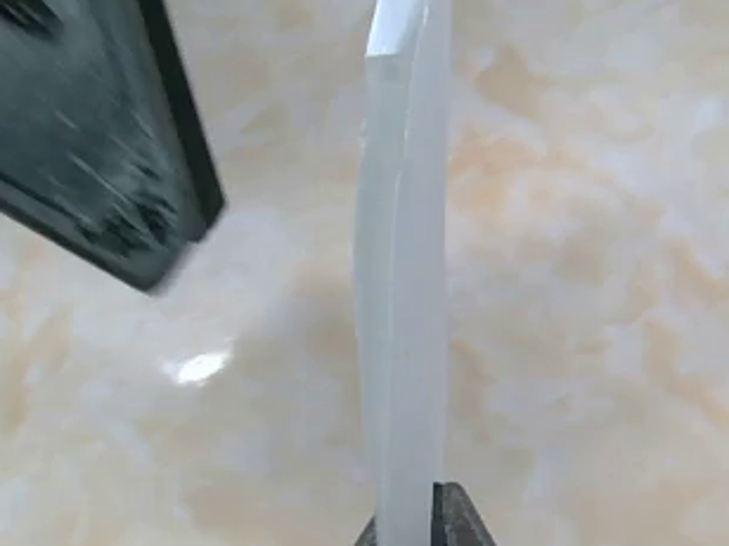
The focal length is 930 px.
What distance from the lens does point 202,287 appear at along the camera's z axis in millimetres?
345

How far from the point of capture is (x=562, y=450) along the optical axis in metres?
0.307

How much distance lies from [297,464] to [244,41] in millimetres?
182

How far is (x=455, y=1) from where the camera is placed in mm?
403

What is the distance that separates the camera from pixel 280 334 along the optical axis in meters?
0.334

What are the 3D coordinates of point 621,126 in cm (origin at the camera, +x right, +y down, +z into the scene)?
(10.2, -5.8, 37.0)

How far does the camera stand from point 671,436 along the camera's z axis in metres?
0.307

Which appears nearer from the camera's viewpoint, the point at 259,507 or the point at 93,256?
the point at 93,256

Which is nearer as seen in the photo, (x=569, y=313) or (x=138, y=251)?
(x=138, y=251)

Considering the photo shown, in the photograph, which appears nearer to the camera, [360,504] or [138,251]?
[138,251]

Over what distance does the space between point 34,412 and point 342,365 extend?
10.6cm

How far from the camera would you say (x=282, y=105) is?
0.382 meters

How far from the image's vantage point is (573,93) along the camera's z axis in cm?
37.8

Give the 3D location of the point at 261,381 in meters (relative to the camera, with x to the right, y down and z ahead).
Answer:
(-0.035, 0.038, 0.325)

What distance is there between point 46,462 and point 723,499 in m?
0.228

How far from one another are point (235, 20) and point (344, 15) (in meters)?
0.045

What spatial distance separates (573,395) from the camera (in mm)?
316
